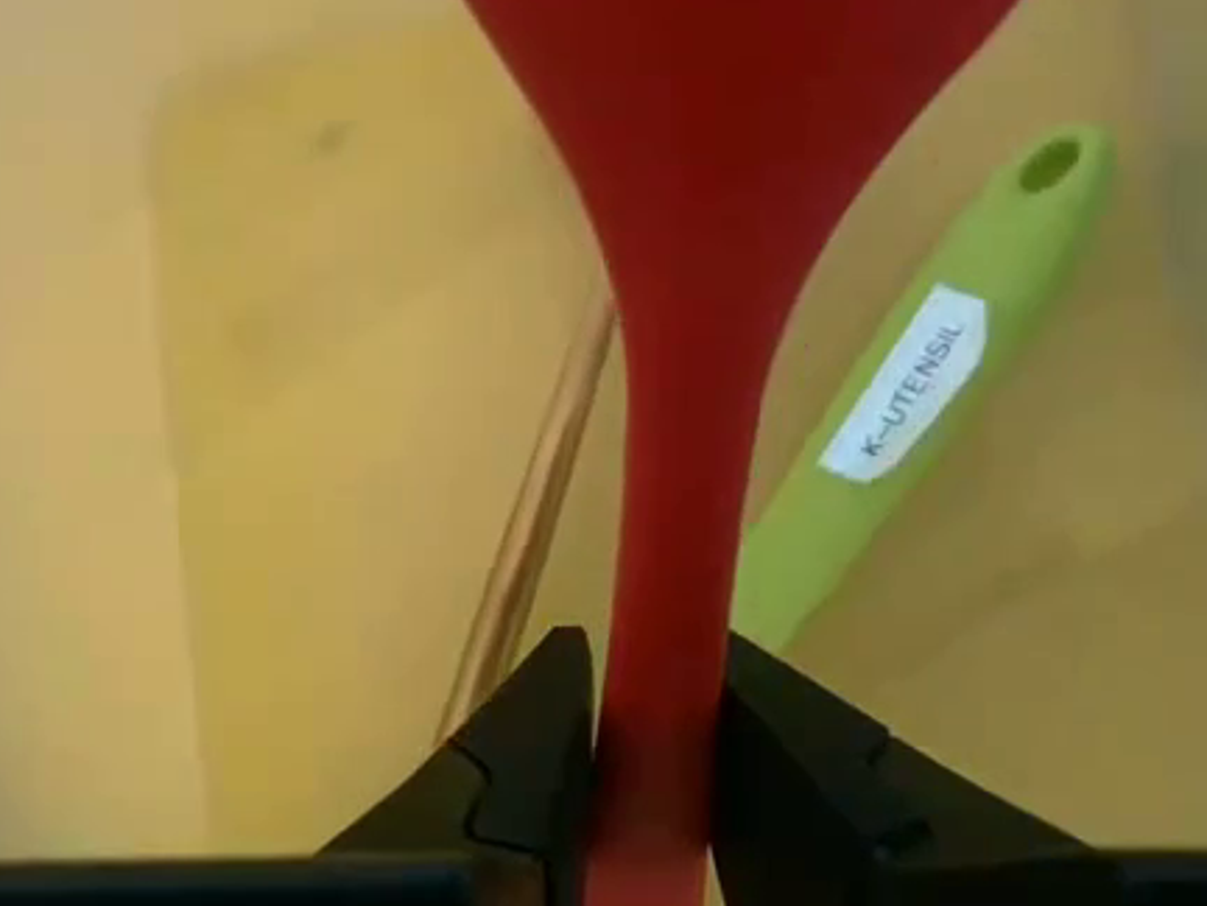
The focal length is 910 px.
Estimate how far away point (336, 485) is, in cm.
15.5
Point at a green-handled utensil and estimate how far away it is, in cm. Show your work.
Pixel: (962, 322)
Endpoints: (870, 345), (965, 413)
Size in the image = √((965 − 870)² + (413 − 345)²) = 117 px
True size ≈ 1.7 cm
Depth = focal length × true size ÷ size in the image = 910 × 1.7 ÷ 117 = 13.2 cm
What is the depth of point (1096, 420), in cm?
12.9
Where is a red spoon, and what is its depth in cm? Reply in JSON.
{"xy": [725, 99], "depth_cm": 6.6}
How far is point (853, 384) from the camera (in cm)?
13.5
